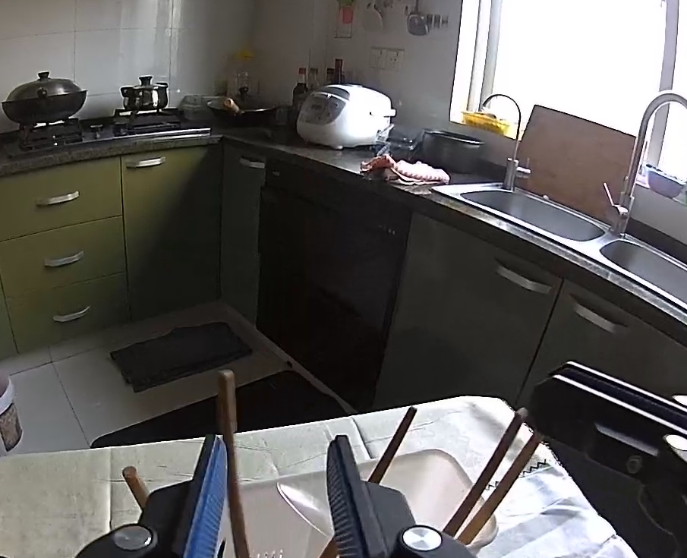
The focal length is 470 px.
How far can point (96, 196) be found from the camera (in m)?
1.391

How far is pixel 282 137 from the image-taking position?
159.1 cm

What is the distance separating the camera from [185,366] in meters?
1.606

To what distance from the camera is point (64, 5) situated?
1.436 m

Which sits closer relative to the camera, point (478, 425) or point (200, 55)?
point (478, 425)

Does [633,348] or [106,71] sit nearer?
[633,348]

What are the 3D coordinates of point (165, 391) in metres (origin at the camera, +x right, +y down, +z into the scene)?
(-0.607, 0.379, 1.484)

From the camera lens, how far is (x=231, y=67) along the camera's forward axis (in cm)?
209.2

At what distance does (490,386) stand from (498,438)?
0.587 metres

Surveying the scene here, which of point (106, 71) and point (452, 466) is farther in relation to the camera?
point (106, 71)

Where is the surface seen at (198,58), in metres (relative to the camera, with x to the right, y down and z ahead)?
(-0.640, -1.066, 1.966)

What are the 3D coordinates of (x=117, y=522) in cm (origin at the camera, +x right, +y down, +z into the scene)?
(-17.9, 19.5, 30.7)

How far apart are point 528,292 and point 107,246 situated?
52.82 inches

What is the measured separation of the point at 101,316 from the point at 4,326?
38.3 centimetres

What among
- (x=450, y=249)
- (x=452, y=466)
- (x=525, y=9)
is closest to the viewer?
(x=452, y=466)

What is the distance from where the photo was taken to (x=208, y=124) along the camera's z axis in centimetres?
172.6

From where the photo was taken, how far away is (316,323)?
1.478 m

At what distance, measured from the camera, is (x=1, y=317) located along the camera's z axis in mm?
1291

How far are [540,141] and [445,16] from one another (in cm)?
58.0

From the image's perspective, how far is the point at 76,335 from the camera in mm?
1531

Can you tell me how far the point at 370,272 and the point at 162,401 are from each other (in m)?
0.818

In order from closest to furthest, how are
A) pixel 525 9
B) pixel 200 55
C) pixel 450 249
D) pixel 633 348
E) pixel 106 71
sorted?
pixel 633 348 → pixel 450 249 → pixel 525 9 → pixel 106 71 → pixel 200 55

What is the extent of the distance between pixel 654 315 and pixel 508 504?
0.546 m
